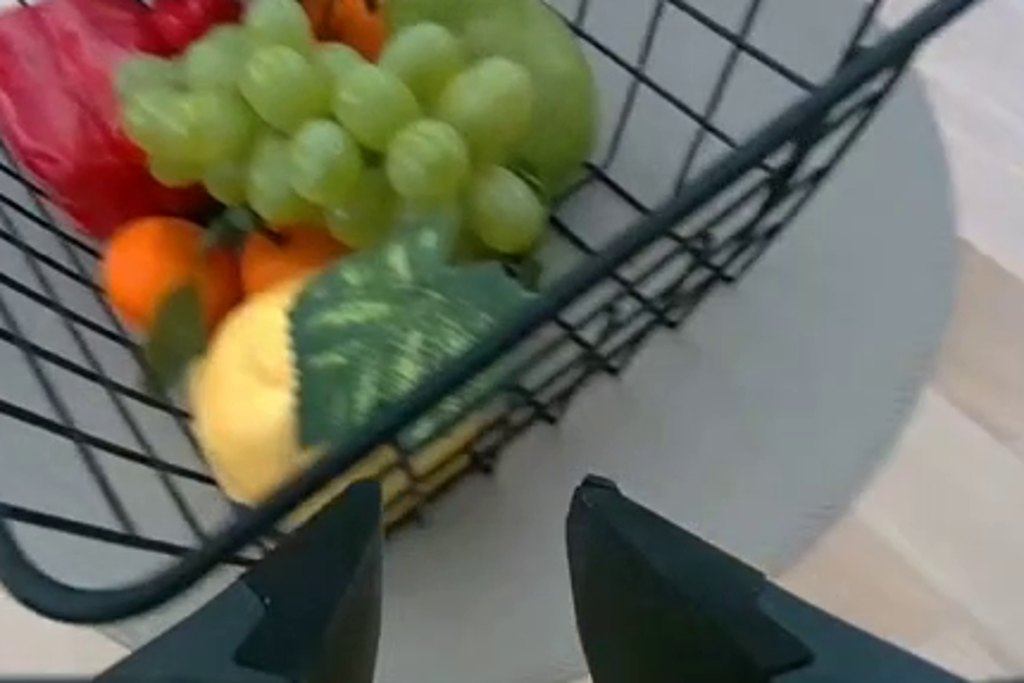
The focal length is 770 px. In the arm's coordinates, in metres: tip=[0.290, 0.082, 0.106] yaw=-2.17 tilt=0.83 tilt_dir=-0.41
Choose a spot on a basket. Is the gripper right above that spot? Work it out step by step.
Basket: at (667, 222)
Where the gripper would land: (536, 621)
Gap right in the image ≈ 0.030 m
Gap up in the image ≈ 0.042 m
Image right, in the arm's axes = (cos(yaw), sin(yaw)) = (cos(-2.17), sin(-2.17)) = (-0.564, -0.826)
Image up, in the arm's axes = (-sin(yaw), cos(yaw)) = (0.826, -0.564)
Move = gap right · image right + gap up · image up = 0.030 · (-0.564, -0.826) + 0.042 · (0.826, -0.564) = (0.018, -0.048) m
New position = tip + move = (0.290, 0.082) + (0.018, -0.048) = (0.308, 0.034) m
Distance to move = √(0.018² + (-0.048)²) = 0.051 m
Lined up (within 0.02 m)? 0.051 ≥ 0.02, so no
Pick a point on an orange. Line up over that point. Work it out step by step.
Orange: at (160, 260)
Where the gripper would land: (536, 621)
Gap right in the image ≈ -0.103 m
Gap up in the image ≈ 0.101 m
Image right, in the arm's axes = (cos(yaw), sin(yaw)) = (cos(-2.17), sin(-2.17)) = (-0.564, -0.826)
Image up, in the arm's axes = (-sin(yaw), cos(yaw)) = (0.826, -0.564)
Move = gap right · image right + gap up · image up = -0.103 · (-0.564, -0.826) + 0.101 · (0.826, -0.564) = (0.142, 0.028) m
New position = tip + move = (0.290, 0.082) + (0.142, 0.028) = (0.432, 0.110) m
Distance to move = √(0.142² + 0.028²) = 0.145 m
Lined up already (within 0.02 m)? 0.145 ≥ 0.02, so no
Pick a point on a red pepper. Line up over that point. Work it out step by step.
Red pepper: at (196, 5)
Where the gripper would land: (536, 621)
Gap right in the image ≈ -0.081 m
Gap up in the image ≈ 0.164 m
Image right, in the arm's axes = (cos(yaw), sin(yaw)) = (cos(-2.17), sin(-2.17)) = (-0.564, -0.826)
Image up, in the arm's axes = (-sin(yaw), cos(yaw)) = (0.826, -0.564)
Move = gap right · image right + gap up · image up = -0.081 · (-0.564, -0.826) + 0.164 · (0.826, -0.564) = (0.181, -0.026) m
New position = tip + move = (0.290, 0.082) + (0.181, -0.026) = (0.471, 0.056) m
Distance to move = √(0.181² + (-0.026)²) = 0.183 m
Lined up already (within 0.02 m)? 0.183 ≥ 0.02, so no
